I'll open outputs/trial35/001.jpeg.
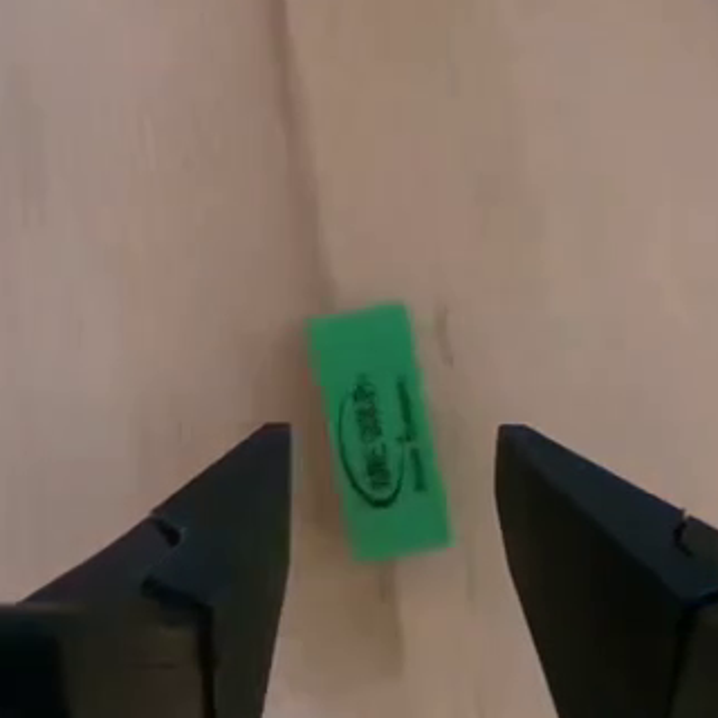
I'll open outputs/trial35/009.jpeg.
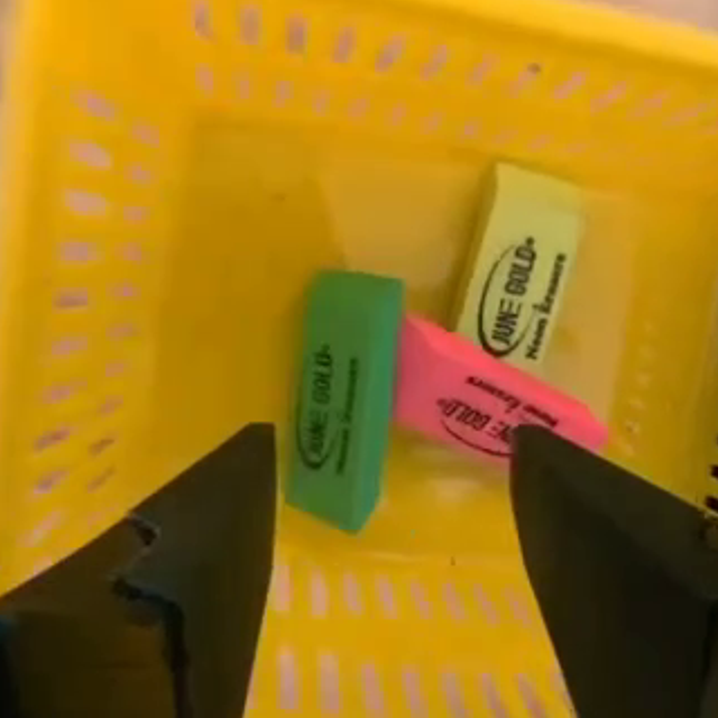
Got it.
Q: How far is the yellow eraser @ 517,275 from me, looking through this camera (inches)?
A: 5.9
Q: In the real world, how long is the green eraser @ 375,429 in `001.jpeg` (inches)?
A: 1.9
